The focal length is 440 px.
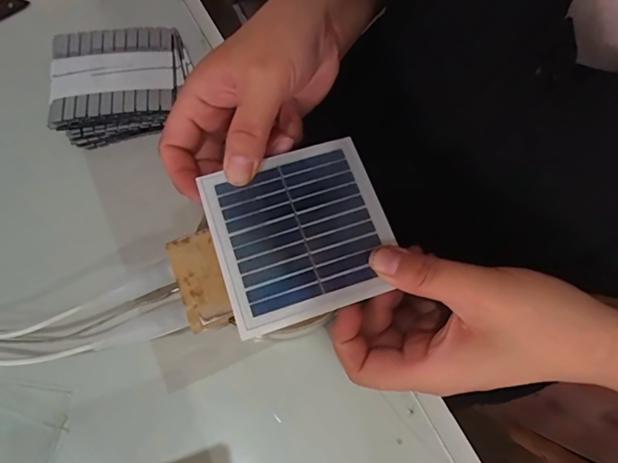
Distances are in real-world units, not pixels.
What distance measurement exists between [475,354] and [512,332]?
0.019 meters

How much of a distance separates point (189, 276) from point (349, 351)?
93 millimetres

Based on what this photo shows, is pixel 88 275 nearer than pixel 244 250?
No

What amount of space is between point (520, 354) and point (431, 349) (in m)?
0.039

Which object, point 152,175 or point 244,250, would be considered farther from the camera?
point 152,175

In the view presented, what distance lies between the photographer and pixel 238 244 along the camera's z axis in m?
0.241

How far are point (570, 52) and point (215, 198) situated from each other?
0.182 m

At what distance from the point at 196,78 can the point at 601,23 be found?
7.78 inches

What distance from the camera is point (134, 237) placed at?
29.2 centimetres

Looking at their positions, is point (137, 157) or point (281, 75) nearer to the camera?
point (281, 75)

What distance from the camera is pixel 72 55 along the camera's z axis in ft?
1.026

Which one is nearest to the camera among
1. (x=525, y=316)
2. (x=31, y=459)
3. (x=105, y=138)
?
(x=525, y=316)

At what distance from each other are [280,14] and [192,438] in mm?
244

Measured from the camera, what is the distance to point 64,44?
1.032 ft

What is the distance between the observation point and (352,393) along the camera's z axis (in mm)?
263

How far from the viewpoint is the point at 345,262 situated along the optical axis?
0.240m

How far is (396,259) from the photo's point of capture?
0.752ft

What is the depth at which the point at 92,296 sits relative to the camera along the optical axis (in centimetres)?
27.0

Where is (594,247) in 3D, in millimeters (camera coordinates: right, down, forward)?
(141, 8, 222)

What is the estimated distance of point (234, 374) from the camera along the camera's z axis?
0.869 ft

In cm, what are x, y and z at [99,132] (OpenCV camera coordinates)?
(-14.5, -6.9, 30.2)

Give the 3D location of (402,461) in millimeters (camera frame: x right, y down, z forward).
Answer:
(53, 130, 252)

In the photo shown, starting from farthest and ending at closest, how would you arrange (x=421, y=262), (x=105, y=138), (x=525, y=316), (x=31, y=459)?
(x=105, y=138)
(x=31, y=459)
(x=421, y=262)
(x=525, y=316)
